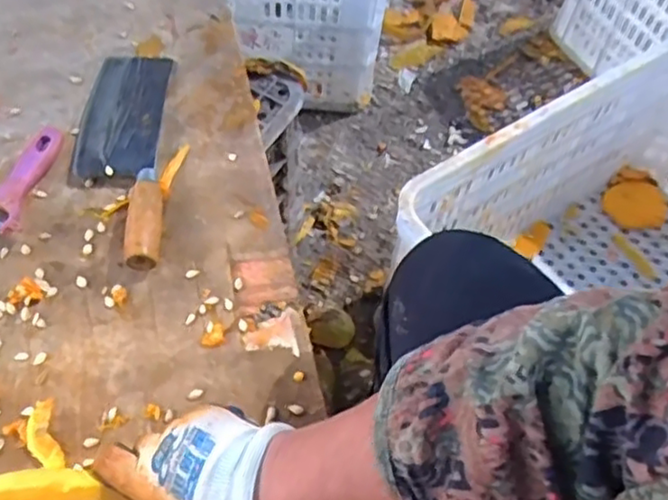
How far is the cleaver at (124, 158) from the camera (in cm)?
66.8
